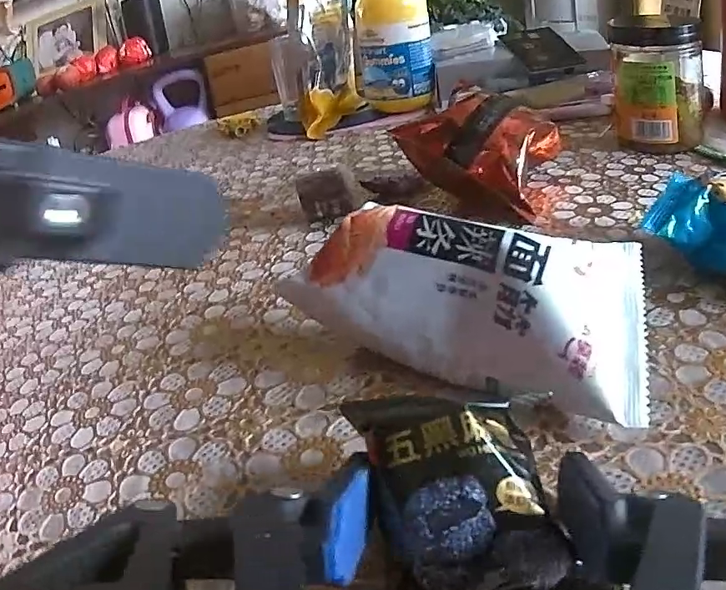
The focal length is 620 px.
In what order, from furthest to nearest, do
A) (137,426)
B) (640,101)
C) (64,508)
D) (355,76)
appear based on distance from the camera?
(355,76) > (640,101) > (137,426) > (64,508)

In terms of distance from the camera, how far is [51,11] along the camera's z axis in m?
1.724

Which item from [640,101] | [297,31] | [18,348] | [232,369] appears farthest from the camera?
[297,31]

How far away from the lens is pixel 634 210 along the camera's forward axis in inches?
11.54

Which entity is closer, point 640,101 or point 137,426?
point 137,426

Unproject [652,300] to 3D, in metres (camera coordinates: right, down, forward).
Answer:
(0.112, 0.002, 0.225)

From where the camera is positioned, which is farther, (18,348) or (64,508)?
(18,348)

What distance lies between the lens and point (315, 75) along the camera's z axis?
49.2cm

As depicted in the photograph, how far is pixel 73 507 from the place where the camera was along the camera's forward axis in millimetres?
191

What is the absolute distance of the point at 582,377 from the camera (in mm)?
169

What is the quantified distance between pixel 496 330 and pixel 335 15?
1.303 ft

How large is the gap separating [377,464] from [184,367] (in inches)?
5.43

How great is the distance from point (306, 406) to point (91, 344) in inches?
5.33

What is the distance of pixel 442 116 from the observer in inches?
12.04

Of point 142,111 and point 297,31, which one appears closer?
point 297,31

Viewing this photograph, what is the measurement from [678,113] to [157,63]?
1563 mm

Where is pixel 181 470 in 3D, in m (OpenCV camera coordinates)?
(-0.062, 0.057, 0.197)

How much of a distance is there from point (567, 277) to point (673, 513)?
0.346 feet

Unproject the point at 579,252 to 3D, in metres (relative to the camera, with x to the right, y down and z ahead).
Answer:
(0.066, -0.013, 0.183)

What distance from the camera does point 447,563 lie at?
0.111 m

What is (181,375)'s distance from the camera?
0.246 m

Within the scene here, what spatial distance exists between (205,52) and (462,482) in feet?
5.396

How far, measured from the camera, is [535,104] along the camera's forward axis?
45.3 cm
